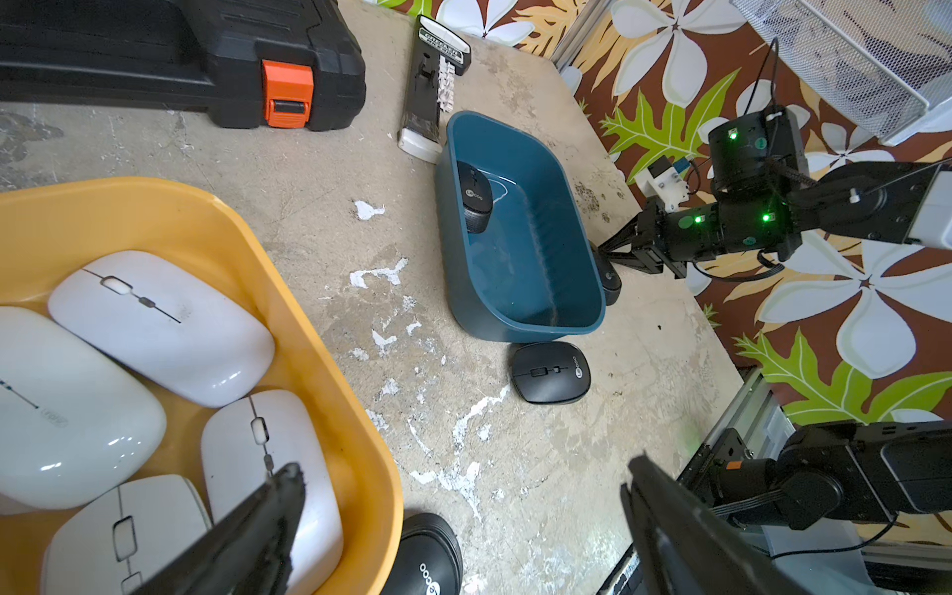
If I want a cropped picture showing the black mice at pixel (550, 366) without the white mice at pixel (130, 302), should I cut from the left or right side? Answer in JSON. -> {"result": "left"}
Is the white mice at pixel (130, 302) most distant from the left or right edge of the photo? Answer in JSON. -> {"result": "right"}
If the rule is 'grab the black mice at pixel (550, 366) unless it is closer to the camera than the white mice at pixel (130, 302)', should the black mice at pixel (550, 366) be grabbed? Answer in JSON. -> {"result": "yes"}
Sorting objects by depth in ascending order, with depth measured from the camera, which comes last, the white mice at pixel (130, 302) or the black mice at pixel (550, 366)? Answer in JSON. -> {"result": "the black mice"}
